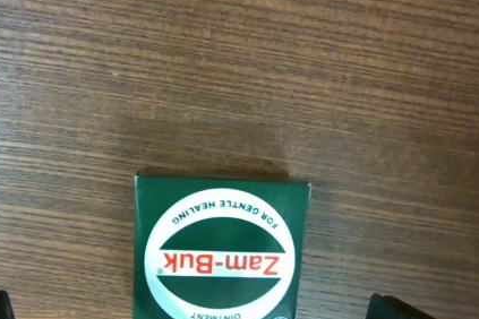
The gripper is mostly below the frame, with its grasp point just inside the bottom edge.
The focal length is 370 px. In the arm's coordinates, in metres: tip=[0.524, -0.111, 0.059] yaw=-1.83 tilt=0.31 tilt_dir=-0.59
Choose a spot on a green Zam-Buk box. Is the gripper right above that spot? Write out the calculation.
Green Zam-Buk box: at (221, 255)
Where the gripper would land: (188, 256)
Offset right in the image ≈ 0.012 m
Offset up in the image ≈ 0.000 m
Image right, in the arm's axes = (cos(yaw), sin(yaw)) = (cos(-1.83), sin(-1.83)) = (-0.256, -0.967)
Image up, in the arm's axes = (-sin(yaw), cos(yaw)) = (0.967, -0.256)
Move = offset right · image right + offset up · image up = 0.012 · (-0.256, -0.967) + 0.000 · (0.967, -0.256) = (-0.003, -0.012) m
Goal = tip + move = (0.524, -0.111) + (-0.003, -0.012) = (0.521, -0.123) m
Length of the move = √((-0.003)² + (-0.012)²) = 0.012 m
Lined up (within 0.02 m)? 0.012 < 0.02, so yes
